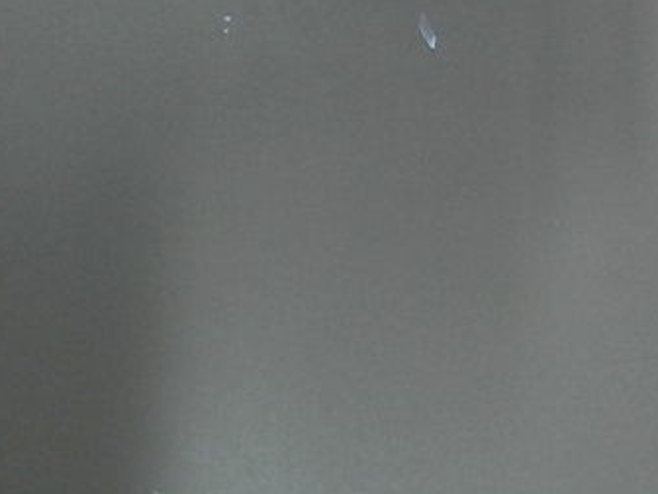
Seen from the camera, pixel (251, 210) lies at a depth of 324 millimeters.
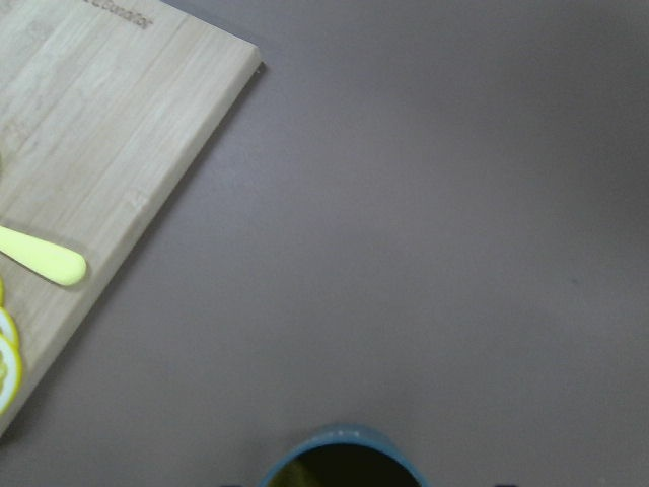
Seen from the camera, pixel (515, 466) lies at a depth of 280 millimeters.
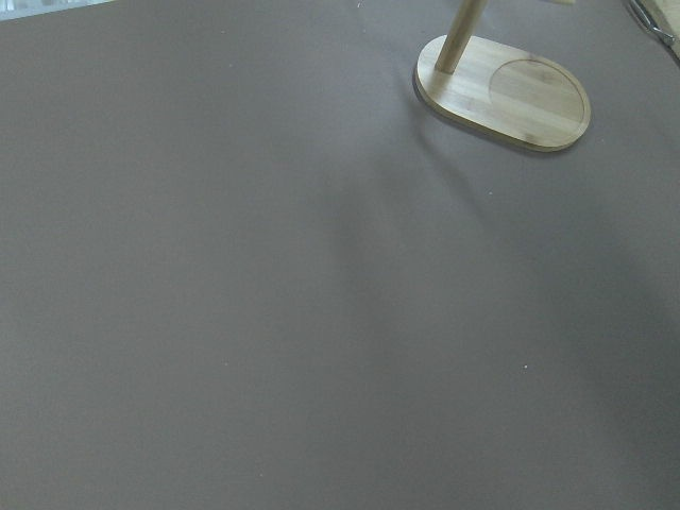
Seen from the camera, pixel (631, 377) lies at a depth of 484 millimeters.
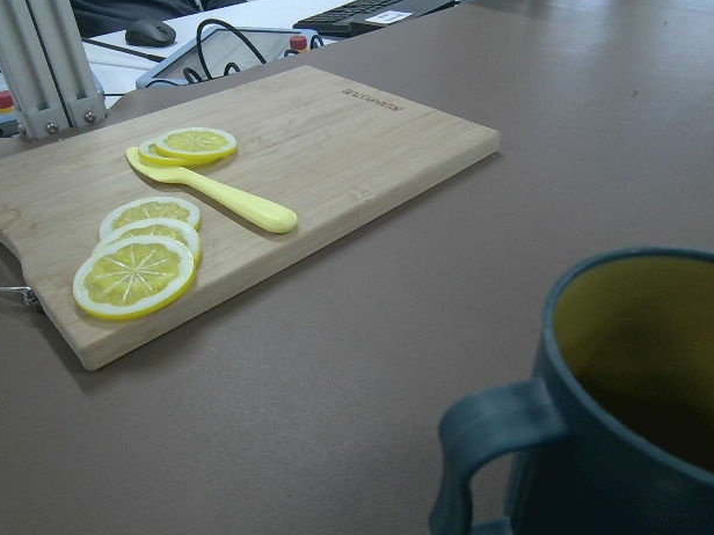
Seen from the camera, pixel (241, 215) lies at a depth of 321 millimeters.
